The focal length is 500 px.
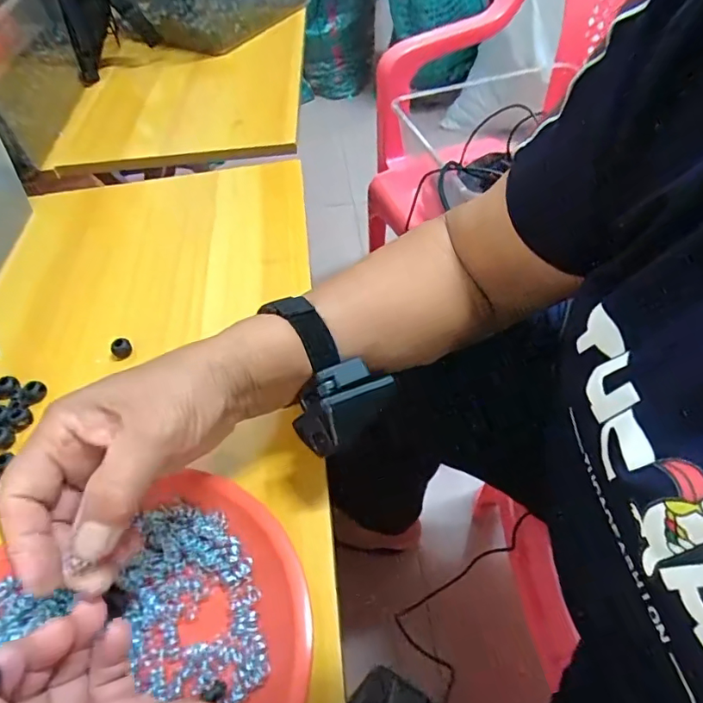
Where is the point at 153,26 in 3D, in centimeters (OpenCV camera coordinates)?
(-30.4, -50.1, 77.3)

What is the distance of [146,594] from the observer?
280 mm

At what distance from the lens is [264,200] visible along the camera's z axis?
0.574 m

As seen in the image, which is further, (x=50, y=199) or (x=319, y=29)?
(x=319, y=29)

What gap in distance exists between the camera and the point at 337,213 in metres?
1.331

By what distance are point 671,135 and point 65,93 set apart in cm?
82.3

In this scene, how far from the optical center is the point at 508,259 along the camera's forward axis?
0.321 m

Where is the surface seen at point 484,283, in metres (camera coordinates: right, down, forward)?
(0.089, -0.045, 0.334)

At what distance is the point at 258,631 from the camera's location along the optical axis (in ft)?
0.860

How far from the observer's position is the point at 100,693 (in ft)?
0.725

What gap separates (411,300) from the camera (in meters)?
0.325

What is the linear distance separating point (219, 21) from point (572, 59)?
54.6 cm

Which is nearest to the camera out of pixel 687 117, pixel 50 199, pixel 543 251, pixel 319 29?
pixel 687 117

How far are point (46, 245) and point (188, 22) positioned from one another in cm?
49.4

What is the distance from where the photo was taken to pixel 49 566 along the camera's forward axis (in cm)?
20.9

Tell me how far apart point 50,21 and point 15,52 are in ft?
0.270

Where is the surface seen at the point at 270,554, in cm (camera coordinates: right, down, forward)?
(-4.5, 11.3, 28.0)

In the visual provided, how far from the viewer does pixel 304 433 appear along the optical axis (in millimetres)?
284

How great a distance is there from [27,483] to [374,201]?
2.491ft

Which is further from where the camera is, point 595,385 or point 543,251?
point 543,251

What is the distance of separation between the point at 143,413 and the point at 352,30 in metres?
1.856

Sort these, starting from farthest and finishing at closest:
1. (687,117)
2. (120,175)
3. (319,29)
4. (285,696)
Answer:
1. (319,29)
2. (120,175)
3. (285,696)
4. (687,117)

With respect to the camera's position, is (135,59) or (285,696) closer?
(285,696)
